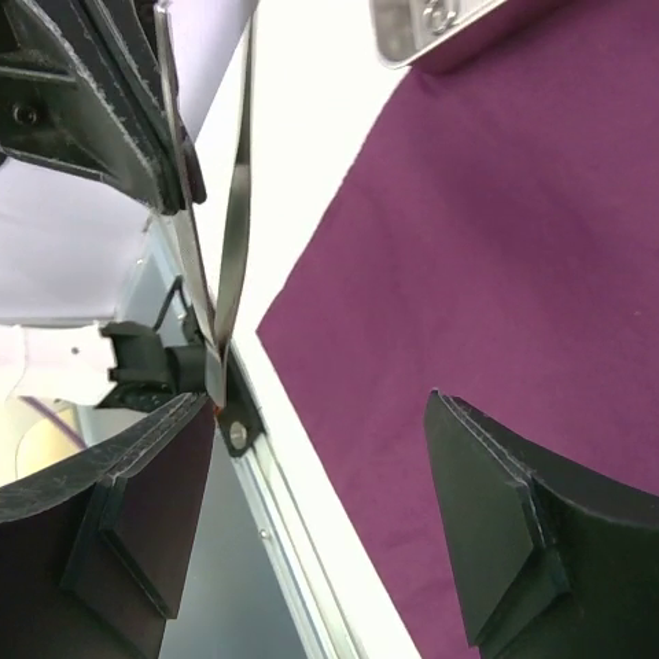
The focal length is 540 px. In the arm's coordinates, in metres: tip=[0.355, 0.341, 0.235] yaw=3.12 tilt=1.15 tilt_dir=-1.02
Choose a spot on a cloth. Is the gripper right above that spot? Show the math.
Cloth: pixel (534, 247)
Spot straight below the gripper: (630, 365)
Gap right in the image: about -0.055 m
Gap up in the image: about 0.071 m
Image right, in the arm's axes = (cos(yaw), sin(yaw)) = (cos(3.12), sin(3.12)) = (-1.000, 0.022)
Image up, in the arm's axes = (-sin(yaw), cos(yaw)) = (-0.022, -1.000)
Move = gap right * image right + gap up * image up = -0.055 * (-1.000, 0.022) + 0.071 * (-0.022, -1.000) = (0.053, -0.072) m
Target = tip + move = (0.355, 0.341) + (0.053, -0.072) = (0.408, 0.269) m
Length of the move = sqrt(0.053^2 + (-0.072)^2) = 0.089 m
Lined up (within 0.02 m)? 0.089 >= 0.02, so no
